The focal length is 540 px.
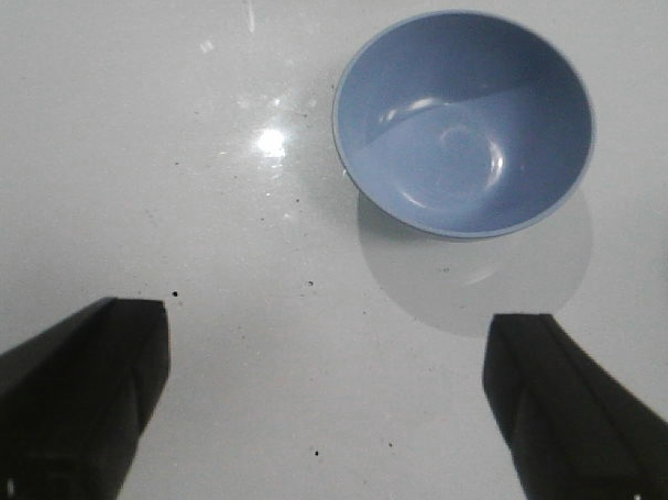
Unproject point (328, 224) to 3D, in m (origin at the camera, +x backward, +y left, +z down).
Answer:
(-0.321, 0.003, -0.015)

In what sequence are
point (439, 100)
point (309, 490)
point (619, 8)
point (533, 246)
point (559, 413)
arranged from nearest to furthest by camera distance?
point (559, 413) → point (309, 490) → point (533, 246) → point (439, 100) → point (619, 8)

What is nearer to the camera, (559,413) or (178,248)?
(559,413)

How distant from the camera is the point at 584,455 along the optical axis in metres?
0.074

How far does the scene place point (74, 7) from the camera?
38.0 centimetres

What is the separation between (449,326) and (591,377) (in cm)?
21.3

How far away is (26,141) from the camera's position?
0.348m

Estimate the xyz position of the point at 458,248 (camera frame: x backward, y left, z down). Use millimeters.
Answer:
(-313, -72, -1)

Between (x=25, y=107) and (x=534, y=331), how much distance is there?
367 mm

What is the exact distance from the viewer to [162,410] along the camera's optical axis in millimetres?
294

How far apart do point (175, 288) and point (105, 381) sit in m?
0.237

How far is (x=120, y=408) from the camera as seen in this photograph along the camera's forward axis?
0.082 metres

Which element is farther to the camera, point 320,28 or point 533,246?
point 320,28

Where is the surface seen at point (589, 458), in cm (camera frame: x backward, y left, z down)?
(-7.3, -3.4, 2.7)

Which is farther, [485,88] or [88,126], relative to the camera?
[88,126]

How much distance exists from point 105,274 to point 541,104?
0.884 feet

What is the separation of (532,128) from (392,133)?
8.1 centimetres

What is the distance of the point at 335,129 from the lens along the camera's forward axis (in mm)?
279

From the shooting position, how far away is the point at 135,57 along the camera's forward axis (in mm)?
364

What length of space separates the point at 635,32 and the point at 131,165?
1.109 feet

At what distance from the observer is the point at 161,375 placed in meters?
0.101

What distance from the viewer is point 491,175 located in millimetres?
323

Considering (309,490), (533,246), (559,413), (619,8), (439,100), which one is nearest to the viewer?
(559,413)
